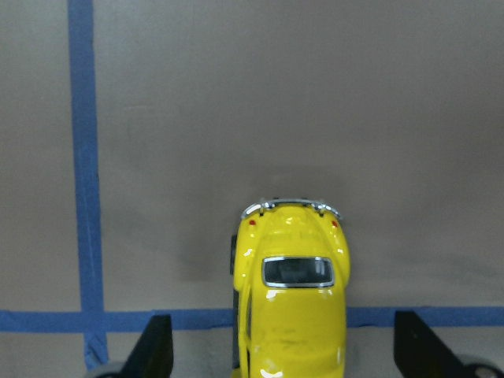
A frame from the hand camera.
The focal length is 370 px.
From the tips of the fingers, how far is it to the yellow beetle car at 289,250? ~1.6 in
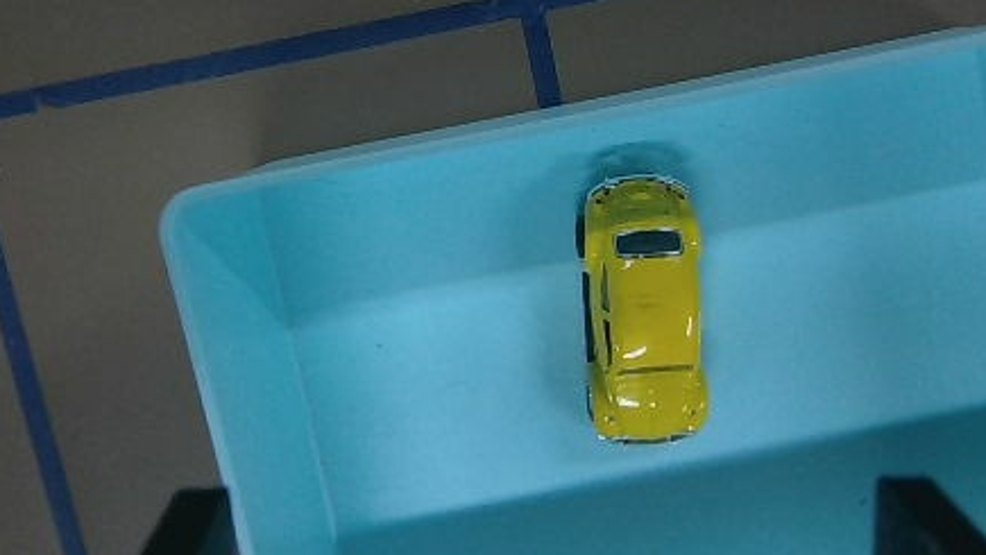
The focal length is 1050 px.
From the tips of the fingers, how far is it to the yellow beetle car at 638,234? ~9.9 in
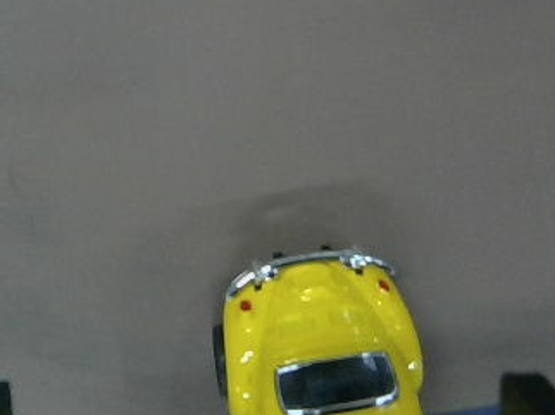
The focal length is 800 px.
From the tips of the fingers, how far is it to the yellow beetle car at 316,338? ~1.1 in
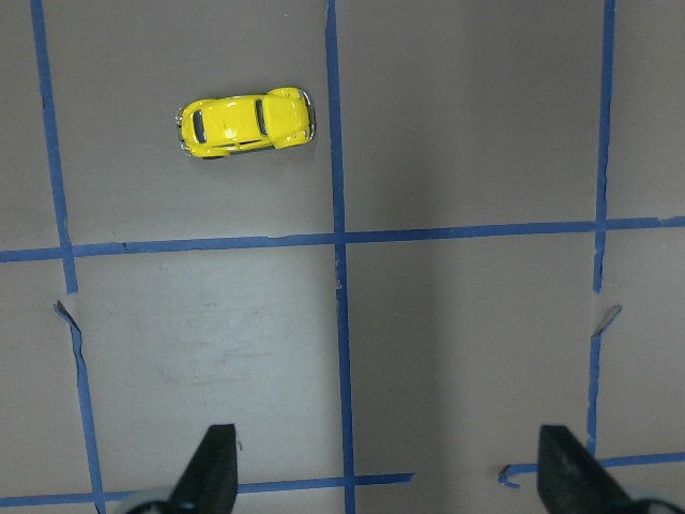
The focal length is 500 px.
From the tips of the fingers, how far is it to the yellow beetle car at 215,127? ~12.2 in
